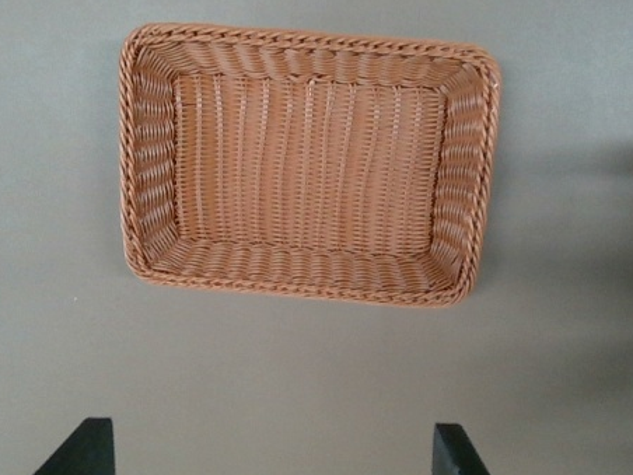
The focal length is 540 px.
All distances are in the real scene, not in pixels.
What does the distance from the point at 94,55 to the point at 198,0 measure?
0.120m

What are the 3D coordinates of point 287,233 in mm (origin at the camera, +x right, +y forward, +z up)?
(-31, 581, 4)

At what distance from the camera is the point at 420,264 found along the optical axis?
0.570m

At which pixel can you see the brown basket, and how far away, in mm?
(150, 157), 537 mm

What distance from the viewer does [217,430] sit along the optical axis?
2.085ft

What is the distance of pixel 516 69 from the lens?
1.781 ft

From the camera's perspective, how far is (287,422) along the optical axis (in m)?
0.631

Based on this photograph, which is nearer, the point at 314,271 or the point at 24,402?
the point at 314,271

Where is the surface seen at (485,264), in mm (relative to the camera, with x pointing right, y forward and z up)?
(181, 586, -29)

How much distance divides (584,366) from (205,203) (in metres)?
0.457

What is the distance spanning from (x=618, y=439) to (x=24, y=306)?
0.700 meters

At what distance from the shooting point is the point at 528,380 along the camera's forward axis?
2.009 ft

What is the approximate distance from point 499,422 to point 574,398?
3.49 inches

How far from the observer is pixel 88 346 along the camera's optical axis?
0.617 metres

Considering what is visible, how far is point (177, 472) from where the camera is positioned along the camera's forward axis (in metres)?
0.649

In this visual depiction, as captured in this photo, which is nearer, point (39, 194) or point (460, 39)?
point (460, 39)

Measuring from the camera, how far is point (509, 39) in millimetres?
537

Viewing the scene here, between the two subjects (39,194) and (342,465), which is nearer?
(39,194)
